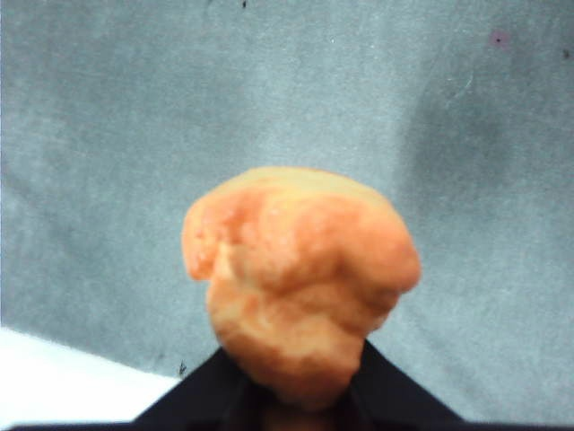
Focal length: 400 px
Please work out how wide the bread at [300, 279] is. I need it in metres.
0.05 m
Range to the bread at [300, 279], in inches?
3 in
